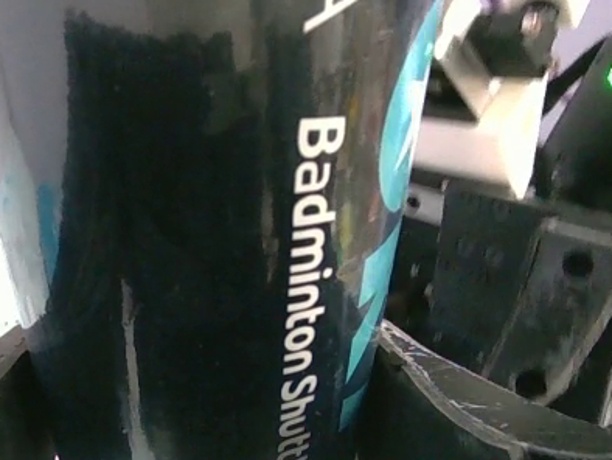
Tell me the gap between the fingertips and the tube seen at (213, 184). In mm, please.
The tube seen at (213, 184) is 83mm away.
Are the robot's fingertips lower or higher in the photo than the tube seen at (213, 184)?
The robot's fingertips are lower in the photo.
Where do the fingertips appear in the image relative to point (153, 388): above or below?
The fingertips appear above point (153, 388) in the image.
